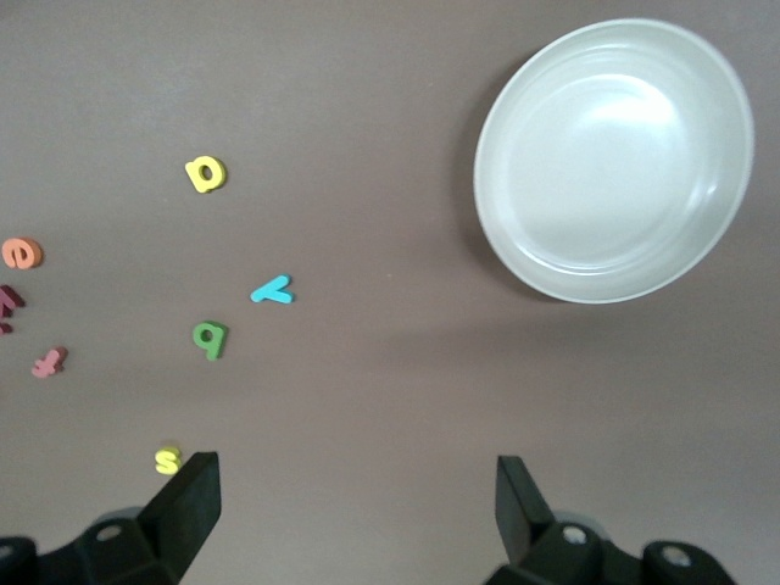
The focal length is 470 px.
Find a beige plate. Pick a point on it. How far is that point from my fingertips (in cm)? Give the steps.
Where the fingertips would meet: at (362, 466), depth: about 16.4 cm
Beige plate: at (612, 160), depth: about 35.3 cm
Forward = object depth - fingertip depth = 35.3 - 16.4 = 18.9 cm
Right of the fingertips: about 17.6 cm
Down from the fingertips: about -16.1 cm
Straight-line distance = sqrt(forward^2 + right^2 + down^2) = sqrt(18.9^2 + 17.6^2 + (-16.1)^2) = 30.4 cm
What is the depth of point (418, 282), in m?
0.39
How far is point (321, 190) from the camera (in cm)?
36.8
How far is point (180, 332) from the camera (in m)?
0.40
